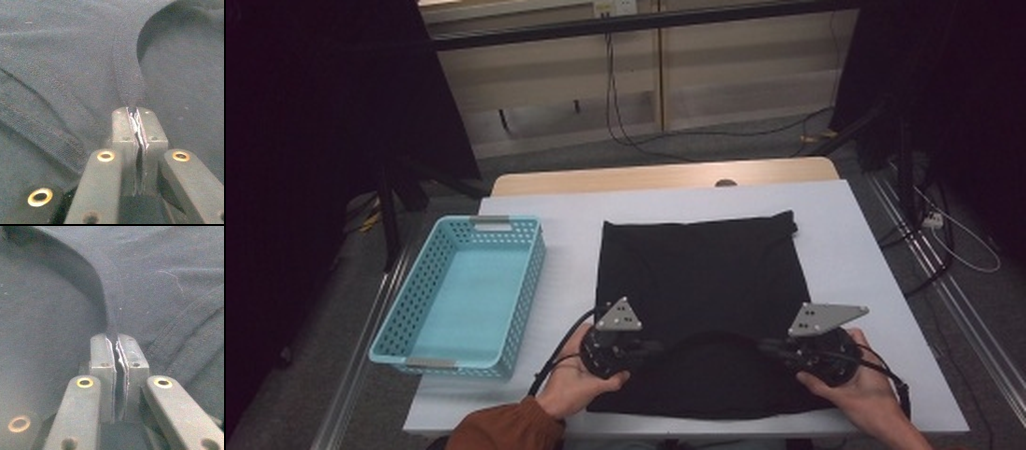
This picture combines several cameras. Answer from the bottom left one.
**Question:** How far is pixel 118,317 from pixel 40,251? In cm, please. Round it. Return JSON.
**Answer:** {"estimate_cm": 10}

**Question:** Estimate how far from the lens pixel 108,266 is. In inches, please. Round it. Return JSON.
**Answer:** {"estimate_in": 7}

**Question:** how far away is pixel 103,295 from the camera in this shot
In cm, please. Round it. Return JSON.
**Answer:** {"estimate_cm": 16}

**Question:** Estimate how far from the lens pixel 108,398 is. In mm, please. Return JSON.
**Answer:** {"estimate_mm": 77}

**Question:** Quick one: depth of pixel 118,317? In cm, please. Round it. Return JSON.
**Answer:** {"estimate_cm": 15}

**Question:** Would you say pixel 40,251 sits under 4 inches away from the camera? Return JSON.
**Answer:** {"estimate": false}

